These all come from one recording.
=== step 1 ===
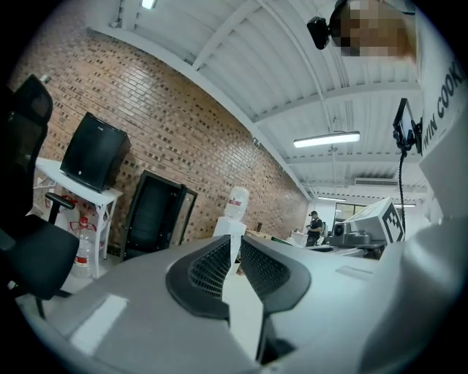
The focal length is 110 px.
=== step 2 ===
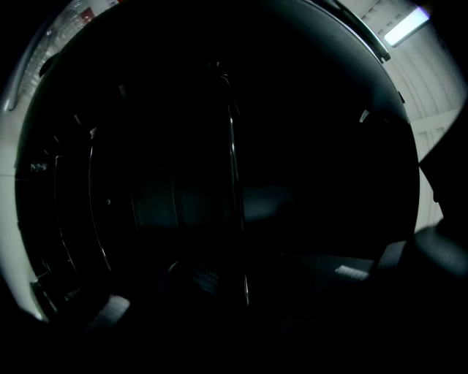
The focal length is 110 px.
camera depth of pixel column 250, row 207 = 0.3 m.
